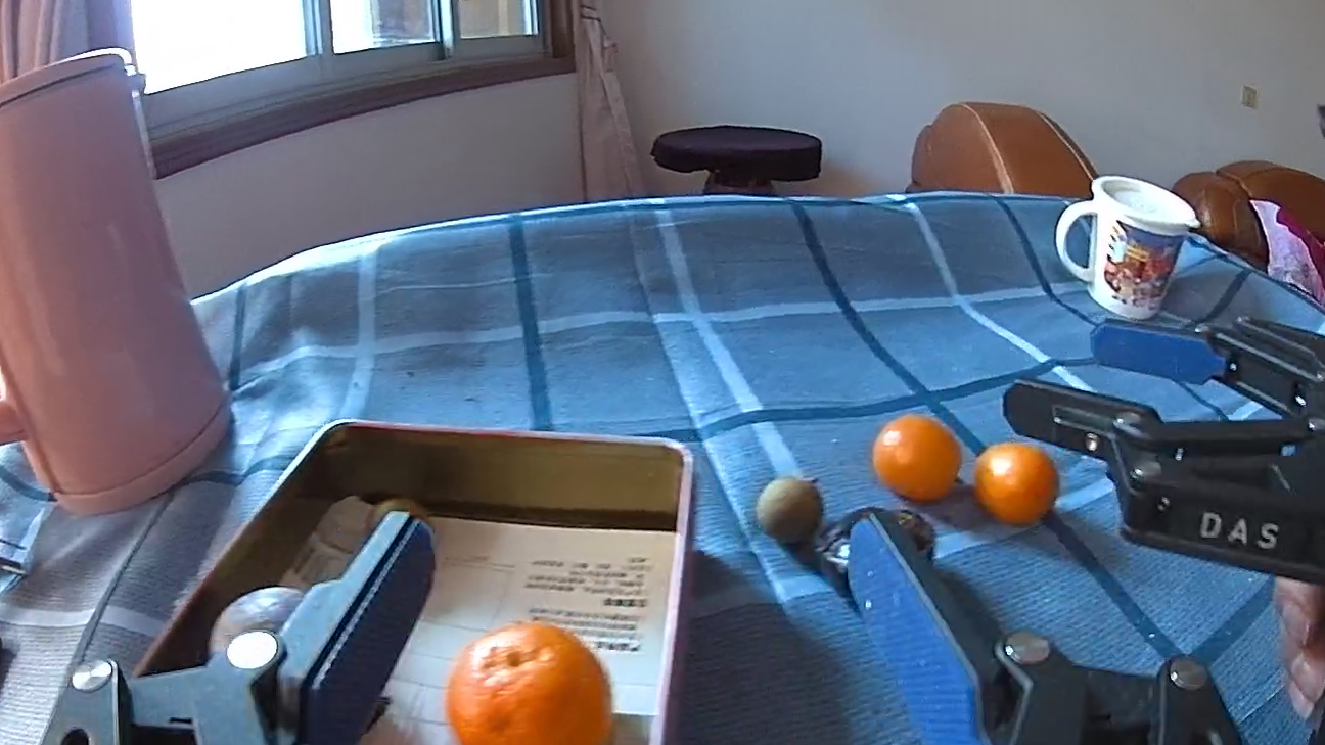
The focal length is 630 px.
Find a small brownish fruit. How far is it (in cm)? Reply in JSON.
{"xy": [789, 509], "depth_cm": 22.5}
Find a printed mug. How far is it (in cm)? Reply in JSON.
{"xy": [1129, 248], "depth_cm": 37.7}
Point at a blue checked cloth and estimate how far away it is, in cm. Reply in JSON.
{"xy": [656, 310], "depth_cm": 38.9}
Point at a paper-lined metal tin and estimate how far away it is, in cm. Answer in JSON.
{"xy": [672, 637], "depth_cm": 14.3}
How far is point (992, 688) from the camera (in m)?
0.07
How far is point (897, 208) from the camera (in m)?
0.46
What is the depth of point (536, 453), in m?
0.23
